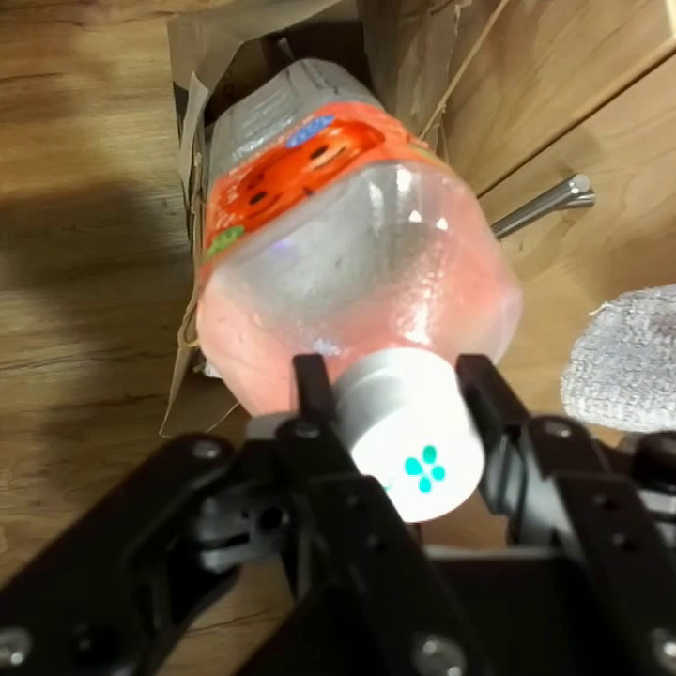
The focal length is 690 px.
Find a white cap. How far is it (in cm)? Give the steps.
Location: (407, 430)
Edge pixels: (378, 352), (439, 515)
Apparent span = sqrt((439 - 378)**2 + (515 - 352)**2) = 174 px
Real span ~ 3.9 cm
Depth = focal length * real span / apparent span = 690 * 3.9 / 174 = 15.5 cm
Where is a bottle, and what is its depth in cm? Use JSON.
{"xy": [357, 273], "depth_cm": 18.3}
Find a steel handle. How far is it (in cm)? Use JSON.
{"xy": [570, 195], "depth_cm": 36.5}
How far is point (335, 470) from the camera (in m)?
0.114
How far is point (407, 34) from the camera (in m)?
0.497
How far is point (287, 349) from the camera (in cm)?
18.9
